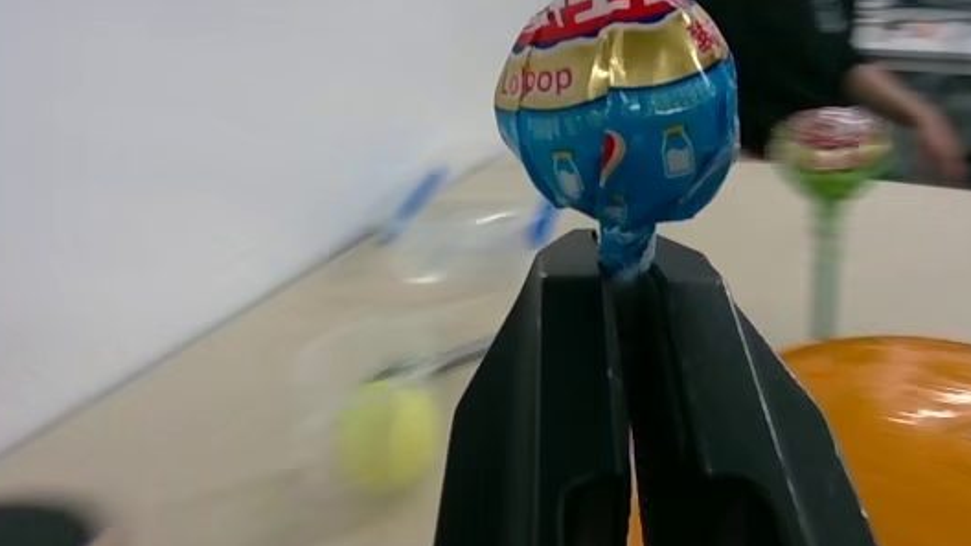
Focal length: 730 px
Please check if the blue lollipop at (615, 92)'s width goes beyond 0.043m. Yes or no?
No
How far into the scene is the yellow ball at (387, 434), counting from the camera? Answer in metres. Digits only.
0.406
